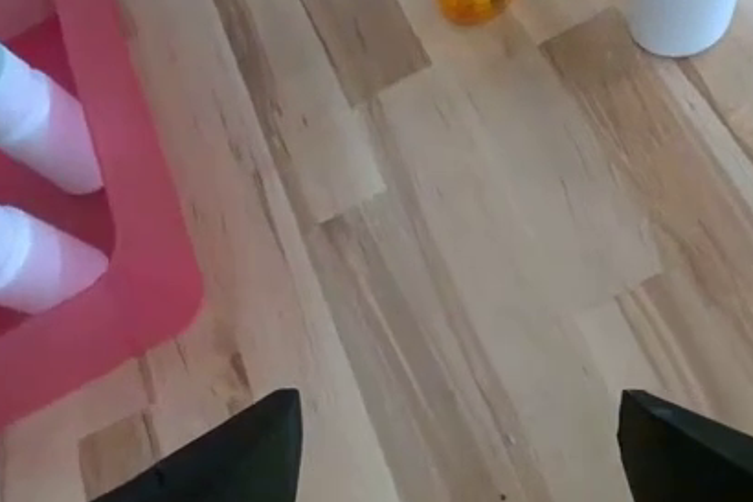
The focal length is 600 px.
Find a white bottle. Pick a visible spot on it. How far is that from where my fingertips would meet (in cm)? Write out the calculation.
Where the fingertips would meet: pixel (470, 412), depth ≈ 10.9 cm
White bottle: pixel (8, 100), depth ≈ 24.8 cm
Forward = object depth - fingertip depth = 24.8 - 10.9 = 13.9 cm
Right of the fingertips ≈ -18.1 cm
Down from the fingertips ≈ -10.7 cm
Total distance = sqrt(forward^2 + right^2 + down^2) = sqrt(13.9^2 + (-18.1)^2 + (-10.7)^2) = 25.2 cm
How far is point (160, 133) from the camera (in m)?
0.309
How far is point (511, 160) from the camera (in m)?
0.252
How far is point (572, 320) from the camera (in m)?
0.226
